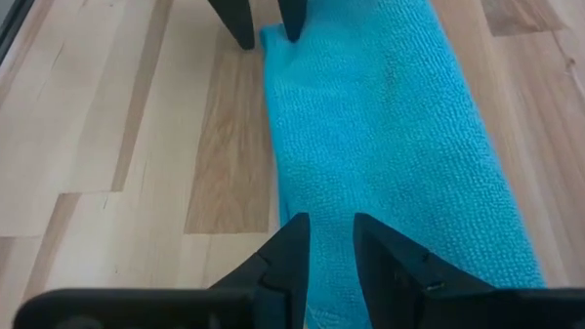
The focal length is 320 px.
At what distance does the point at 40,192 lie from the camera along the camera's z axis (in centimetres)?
19.7

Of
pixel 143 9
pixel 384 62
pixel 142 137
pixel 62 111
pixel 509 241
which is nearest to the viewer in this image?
pixel 509 241

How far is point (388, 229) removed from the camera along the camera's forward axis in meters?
0.088

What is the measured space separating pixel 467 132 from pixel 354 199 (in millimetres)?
60

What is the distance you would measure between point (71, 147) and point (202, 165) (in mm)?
95

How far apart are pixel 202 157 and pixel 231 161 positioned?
0.061 ft

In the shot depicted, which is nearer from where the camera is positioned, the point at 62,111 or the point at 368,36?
the point at 368,36

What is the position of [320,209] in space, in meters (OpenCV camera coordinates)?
(0.013, 0.021, 0.148)

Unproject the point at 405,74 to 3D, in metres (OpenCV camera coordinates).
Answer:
(0.059, -0.046, 0.163)

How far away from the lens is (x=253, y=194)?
17.1 cm

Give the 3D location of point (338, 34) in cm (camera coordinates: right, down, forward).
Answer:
(2.7, -7.7, 18.8)

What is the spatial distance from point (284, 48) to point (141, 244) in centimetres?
14.1

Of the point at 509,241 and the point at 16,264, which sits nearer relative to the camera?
the point at 509,241

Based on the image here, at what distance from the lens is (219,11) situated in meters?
0.195

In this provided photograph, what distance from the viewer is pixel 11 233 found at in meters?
0.188

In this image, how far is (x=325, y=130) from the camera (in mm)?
166

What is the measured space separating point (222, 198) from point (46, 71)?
18.8 cm

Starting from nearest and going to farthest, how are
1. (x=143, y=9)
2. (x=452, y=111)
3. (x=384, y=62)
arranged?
1. (x=452, y=111)
2. (x=384, y=62)
3. (x=143, y=9)

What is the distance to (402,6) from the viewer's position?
0.172m

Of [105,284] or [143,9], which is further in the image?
[143,9]

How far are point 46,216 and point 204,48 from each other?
145 mm

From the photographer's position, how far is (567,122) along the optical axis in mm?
157

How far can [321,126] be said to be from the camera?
0.549ft
